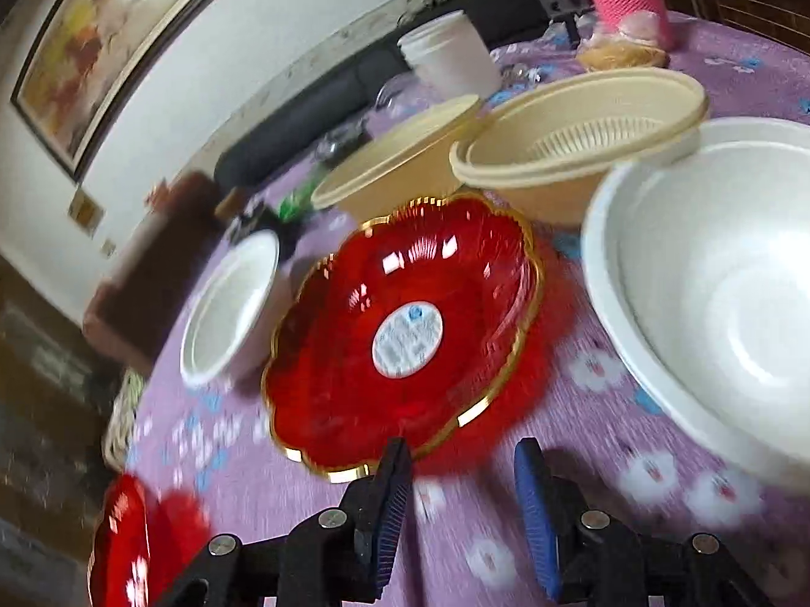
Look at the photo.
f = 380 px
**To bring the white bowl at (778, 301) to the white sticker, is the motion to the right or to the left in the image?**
left

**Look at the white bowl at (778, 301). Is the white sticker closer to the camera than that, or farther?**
farther

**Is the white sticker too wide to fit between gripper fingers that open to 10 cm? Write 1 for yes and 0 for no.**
0

